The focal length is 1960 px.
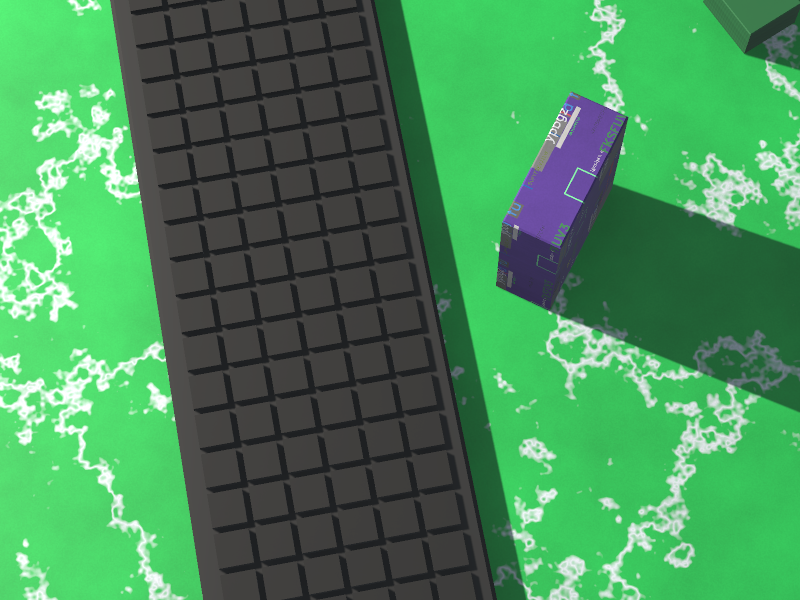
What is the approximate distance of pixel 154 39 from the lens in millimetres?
969

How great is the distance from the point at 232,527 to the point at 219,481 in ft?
0.072

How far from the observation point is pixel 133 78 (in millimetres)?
965

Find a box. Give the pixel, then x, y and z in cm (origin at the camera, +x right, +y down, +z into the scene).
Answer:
(559,200), at (7.0, -4.4, 86.4)

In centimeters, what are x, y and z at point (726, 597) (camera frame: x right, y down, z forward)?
(14.9, 13.5, 89.2)

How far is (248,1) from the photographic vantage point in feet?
3.199

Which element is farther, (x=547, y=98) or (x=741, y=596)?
(x=547, y=98)

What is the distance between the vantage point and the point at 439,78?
97.9 cm

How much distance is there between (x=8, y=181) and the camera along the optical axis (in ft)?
3.161

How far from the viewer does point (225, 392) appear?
2.983 feet

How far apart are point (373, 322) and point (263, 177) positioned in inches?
3.58

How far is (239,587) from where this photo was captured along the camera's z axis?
879 millimetres

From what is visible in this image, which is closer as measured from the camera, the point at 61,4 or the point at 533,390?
the point at 533,390

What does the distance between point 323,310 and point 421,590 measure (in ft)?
0.463

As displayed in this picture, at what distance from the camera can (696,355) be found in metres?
0.930

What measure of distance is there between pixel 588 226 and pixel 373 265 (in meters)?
0.104

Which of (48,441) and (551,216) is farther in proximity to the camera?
(48,441)

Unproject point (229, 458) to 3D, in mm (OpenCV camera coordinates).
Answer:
(-78, 73, 899)
